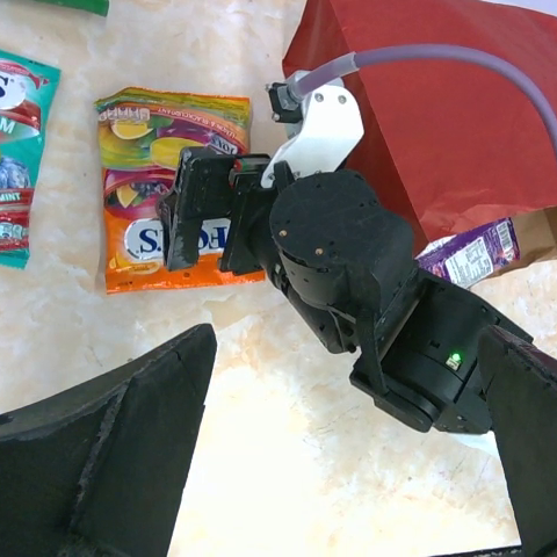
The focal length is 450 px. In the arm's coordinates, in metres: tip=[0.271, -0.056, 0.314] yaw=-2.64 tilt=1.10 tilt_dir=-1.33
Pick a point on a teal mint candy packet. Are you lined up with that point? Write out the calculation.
Teal mint candy packet: pixel (11, 89)
Spot straight below the gripper: (203, 348)
Error right in the image ≈ -0.161 m
Error up in the image ≈ 0.195 m
Image right, in the arm's axes = (cos(yaw), sin(yaw)) = (cos(-2.64), sin(-2.64)) = (-0.877, -0.481)
Image up, in the arm's axes = (-sin(yaw), cos(yaw)) = (0.481, -0.877)
Move = error right · image right + error up · image up = -0.161 · (-0.877, -0.481) + 0.195 · (0.481, -0.877) = (0.235, -0.094) m
Target = tip + move = (0.271, -0.056) + (0.235, -0.094) = (0.506, -0.150) m
Distance to move = √(0.235² + (-0.094)²) = 0.253 m
Lined up (within 0.02 m)? 0.253 ≥ 0.02, so no
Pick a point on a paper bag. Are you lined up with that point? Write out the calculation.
Paper bag: pixel (455, 153)
Spot straight below the gripper: (203, 348)
Error right in the image ≈ 0.150 m
Error up in the image ≈ 0.145 m
Image right, in the arm's axes = (cos(yaw), sin(yaw)) = (cos(-2.64), sin(-2.64)) = (-0.877, -0.481)
Image up, in the arm's axes = (-sin(yaw), cos(yaw)) = (0.481, -0.877)
Move = error right · image right + error up · image up = 0.150 · (-0.877, -0.481) + 0.145 · (0.481, -0.877) = (-0.062, -0.199) m
Target = tip + move = (0.271, -0.056) + (-0.062, -0.199) = (0.209, -0.255) m
Distance to move = √((-0.062)² + (-0.199)²) = 0.208 m
Lined up (within 0.02 m)? 0.208 ≥ 0.02, so no
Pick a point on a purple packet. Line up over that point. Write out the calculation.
Purple packet: pixel (465, 258)
Spot straight below the gripper: (203, 348)
Error right in the image ≈ 0.280 m
Error up in the image ≈ 0.104 m
Image right, in the arm's axes = (cos(yaw), sin(yaw)) = (cos(-2.64), sin(-2.64)) = (-0.877, -0.481)
Image up, in the arm's axes = (-sin(yaw), cos(yaw)) = (0.481, -0.877)
Move = error right · image right + error up · image up = 0.280 · (-0.877, -0.481) + 0.104 · (0.481, -0.877) = (-0.196, -0.226) m
Target = tip + move = (0.271, -0.056) + (-0.196, -0.226) = (0.075, -0.282) m
Distance to move = √((-0.196)² + (-0.226)²) = 0.299 m
Lined up before moving (within 0.02 m)? 0.299 ≥ 0.02, so no
